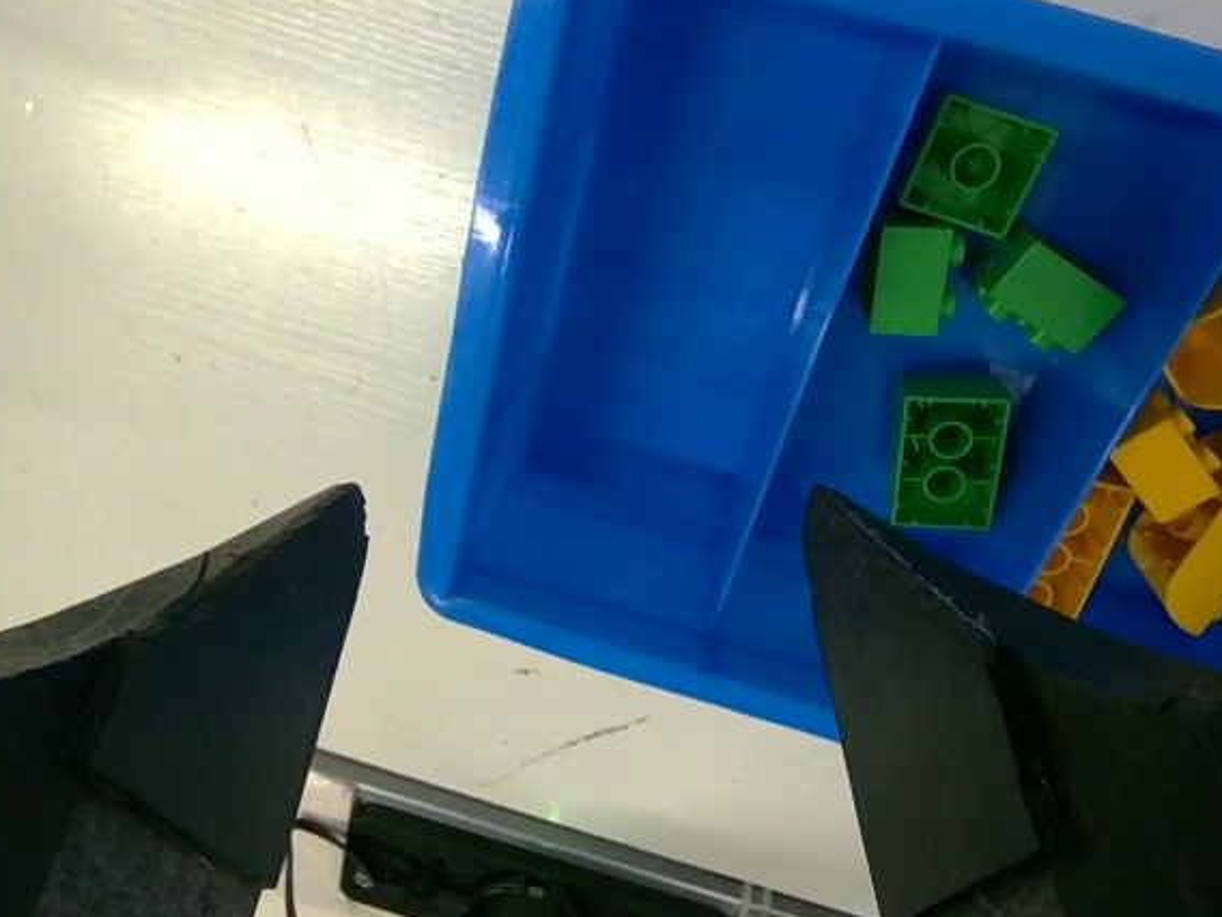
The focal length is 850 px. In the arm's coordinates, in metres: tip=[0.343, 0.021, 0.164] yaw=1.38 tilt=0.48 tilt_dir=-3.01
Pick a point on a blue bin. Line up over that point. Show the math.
Blue bin: pixel (726, 87)
Going straight down, the gripper lands at: (672, 272)
Gap right in the image ≈ 0.015 m
Gap up in the image ≈ 0.059 m
Image right, in the arm's axes = (cos(yaw), sin(yaw)) = (cos(1.38), sin(1.38)) = (0.190, 0.982)
Image up, in the arm's axes = (-sin(yaw), cos(yaw)) = (-0.982, 0.190)
Move = gap right × image right + gap up × image up = 0.015 × (0.190, 0.982) + 0.059 × (-0.982, 0.190) = (-0.055, 0.026) m
Goal = tip + move = (0.343, 0.021) + (-0.055, 0.026) = (0.288, 0.047) m
Length of the move = √((-0.055)² + 0.026²) = 0.061 m
Lined up to begin with (within 0.02 m)? 0.061 ≥ 0.02, so no
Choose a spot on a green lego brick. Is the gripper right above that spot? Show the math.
Green lego brick: pixel (984, 156)
Going straight down, the gripper lands at: (672, 272)
Gap right in the image ≈ 0.089 m
Gap up in the image ≈ 0.043 m
Image right, in the arm's axes = (cos(yaw), sin(yaw)) = (cos(1.38), sin(1.38)) = (0.190, 0.982)
Image up, in the arm's axes = (-sin(yaw), cos(yaw)) = (-0.982, 0.190)
Move = gap right × image right + gap up × image up = 0.089 × (0.190, 0.982) + 0.043 × (-0.982, 0.190) = (-0.025, 0.096) m
Goal = tip + move = (0.343, 0.021) + (-0.025, 0.096) = (0.318, 0.117) m
Length of the move = √((-0.025)² + 0.096²) = 0.099 m
Lined up (within 0.02 m)? 0.099 ≥ 0.02, so no
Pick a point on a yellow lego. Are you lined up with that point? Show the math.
Yellow lego: pixel (1160, 459)
Going straight down, the gripper lands at: (672, 272)
Gap right in the image ≈ 0.151 m
Gap up in the image ≈ -0.041 m
Image right, in the arm's axes = (cos(yaw), sin(yaw)) = (cos(1.38), sin(1.38)) = (0.190, 0.982)
Image up, in the arm's axes = (-sin(yaw), cos(yaw)) = (-0.982, 0.190)
Move = gap right × image right + gap up × image up = 0.151 × (0.190, 0.982) + (-0.041) × (-0.982, 0.190) = (0.069, 0.140) m
Goal = tip + move = (0.343, 0.021) + (0.069, 0.140) = (0.412, 0.161) m
Length of the move = √(0.069² + 0.140²) = 0.156 m
Lined up (within 0.02 m)? 0.156 ≥ 0.02, so no
